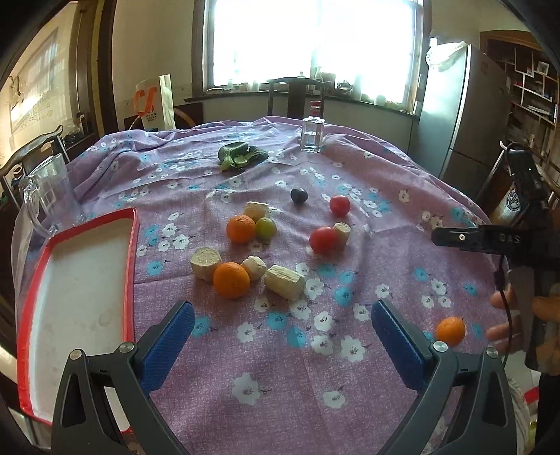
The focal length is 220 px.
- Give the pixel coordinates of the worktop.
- (350, 150)
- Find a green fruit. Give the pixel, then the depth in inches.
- (266, 228), 10.5 in
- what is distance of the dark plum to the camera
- 13.1 in.
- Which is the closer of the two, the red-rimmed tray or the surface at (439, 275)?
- The red-rimmed tray.
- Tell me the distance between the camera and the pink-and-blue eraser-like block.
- Not in the image.
